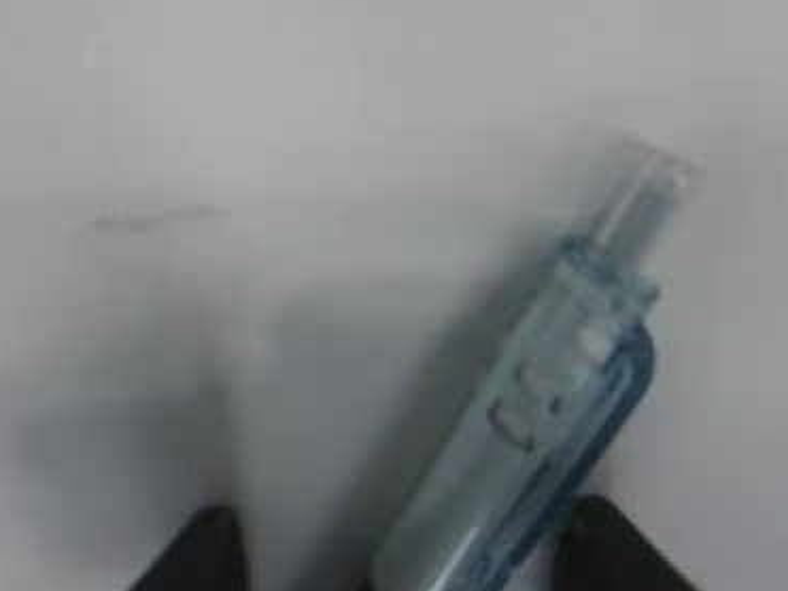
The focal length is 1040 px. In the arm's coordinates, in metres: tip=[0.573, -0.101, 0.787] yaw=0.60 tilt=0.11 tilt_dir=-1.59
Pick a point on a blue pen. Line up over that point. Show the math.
Blue pen: pixel (512, 464)
Going straight down, the gripper lands at: (396, 536)
Offset right in the picture: about 0.013 m
Offset up in the picture: about 0.017 m
Picture right, in the arm's axes = (cos(yaw), sin(yaw)) = (cos(0.60), sin(0.60)) = (0.825, 0.565)
Picture up, in the arm's axes = (-sin(yaw), cos(yaw)) = (-0.565, 0.825)
Move = offset right * picture right + offset up * picture up = 0.013 * (0.825, 0.565) + 0.017 * (-0.565, 0.825) = (0.001, 0.021) m
Target = tip + move = (0.573, -0.101) + (0.001, 0.021) = (0.574, -0.080) m
Length of the move = sqrt(0.001^2 + 0.021^2) = 0.021 m
Lined up already (within 0.02 m)? 0.021 >= 0.02, so no
